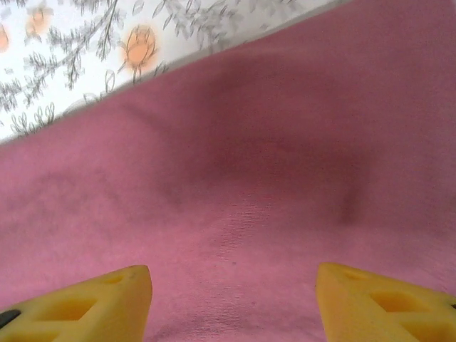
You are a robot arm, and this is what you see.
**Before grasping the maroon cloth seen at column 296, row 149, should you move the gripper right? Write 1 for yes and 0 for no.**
1

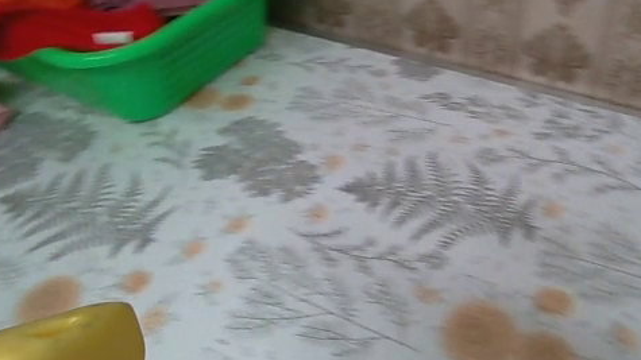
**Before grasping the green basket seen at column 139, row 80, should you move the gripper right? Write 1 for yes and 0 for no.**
0

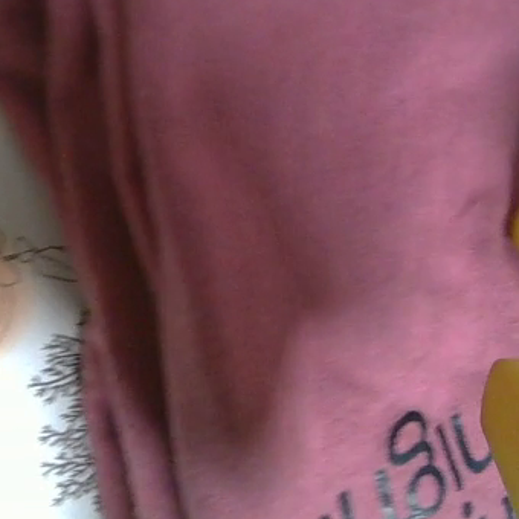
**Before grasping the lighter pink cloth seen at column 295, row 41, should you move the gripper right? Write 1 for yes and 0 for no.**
1

